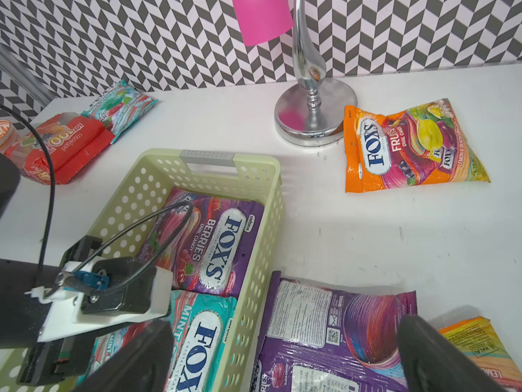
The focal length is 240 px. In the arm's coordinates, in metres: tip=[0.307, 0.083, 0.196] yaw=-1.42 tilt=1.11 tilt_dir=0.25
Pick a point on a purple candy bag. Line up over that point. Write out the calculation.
Purple candy bag: at (327, 346)
Going straight down, the gripper lands at: (309, 359)
Offset right in the image ≈ 0.019 m
Offset up in the image ≈ 0.009 m
Image right, in the arm's axes = (cos(yaw), sin(yaw)) = (cos(-1.42), sin(-1.42)) = (0.150, -0.989)
Image up, in the arm's axes = (-sin(yaw), cos(yaw)) = (0.989, 0.150)
Move = offset right × image right + offset up × image up = 0.019 × (0.150, -0.989) + 0.009 × (0.989, 0.150) = (0.012, -0.017) m
Target = tip + move = (0.307, 0.083) + (0.012, -0.017) = (0.319, 0.066) m
Distance to move = √(0.012² + (-0.017)²) = 0.021 m
Lined up before moving (within 0.02 m)? 0.021 ≥ 0.02, so no
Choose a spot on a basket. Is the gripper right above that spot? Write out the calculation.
Basket: at (217, 173)
Going straight down, the gripper lands at: (309, 359)
Offset right in the image ≈ -0.106 m
Offset up in the image ≈ 0.198 m
Image right, in the arm's axes = (cos(yaw), sin(yaw)) = (cos(-1.42), sin(-1.42)) = (0.150, -0.989)
Image up, in the arm's axes = (-sin(yaw), cos(yaw)) = (0.989, 0.150)
Move = offset right × image right + offset up × image up = -0.106 × (0.150, -0.989) + 0.198 × (0.989, 0.150) = (0.180, 0.135) m
Target = tip + move = (0.307, 0.083) + (0.180, 0.135) = (0.487, 0.218) m
Distance to move = √(0.180² + 0.135²) = 0.225 m
Lined up (within 0.02 m)? 0.225 ≥ 0.02, so no
